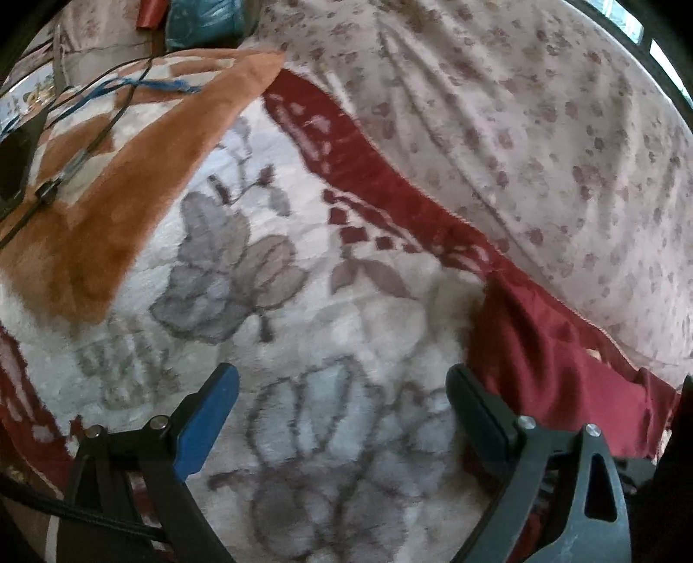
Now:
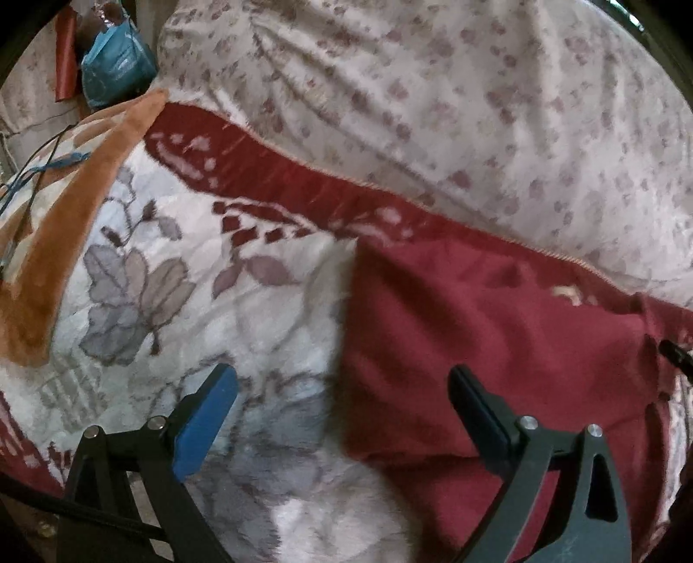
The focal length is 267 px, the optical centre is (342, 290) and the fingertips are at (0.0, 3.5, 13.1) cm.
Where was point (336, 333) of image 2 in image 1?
[464, 357]
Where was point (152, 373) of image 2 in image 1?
[261, 363]
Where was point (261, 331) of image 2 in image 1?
[390, 339]
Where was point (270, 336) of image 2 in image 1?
[400, 346]
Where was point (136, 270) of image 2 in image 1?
[237, 236]
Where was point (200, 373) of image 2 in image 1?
[324, 372]
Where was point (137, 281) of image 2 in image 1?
[235, 249]
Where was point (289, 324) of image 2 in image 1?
[416, 339]
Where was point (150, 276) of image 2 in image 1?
[249, 247]
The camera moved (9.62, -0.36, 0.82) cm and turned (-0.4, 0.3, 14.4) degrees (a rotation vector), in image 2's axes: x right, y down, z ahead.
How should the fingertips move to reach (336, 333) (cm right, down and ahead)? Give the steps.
Match in image 1: (464, 357)
Lens distortion: too large to triangulate
Depth ≈ 16.3 cm
Right of the camera = (x − centre x) × depth ÷ focal length = (336 − 342) × 16.3 ÷ 267 = -0.4 cm
Down from the camera = (y − centre y) × depth ÷ focal length = (333 − 290) × 16.3 ÷ 267 = 2.6 cm
From the fingertips = (right, down, depth) − fingertips = (-0.4, 2.6, 16.3) − (0.0, 3.5, 13.1) = (-0.4, -0.9, 3.2) cm
Between the fingers? no
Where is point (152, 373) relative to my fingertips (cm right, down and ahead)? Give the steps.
Match in image 1: (261, 363)
Lens distortion: too large to triangulate
Depth ≈ 14.8 cm
Right of the camera ≈ -13.6 cm
Down from the camera ≈ 5.9 cm
From the fingertips = (right, down, depth) − fingertips = (-13.6, 5.9, 14.8) − (0.0, 3.5, 13.1) = (-13.6, 2.4, 1.7) cm
Between the fingers? no
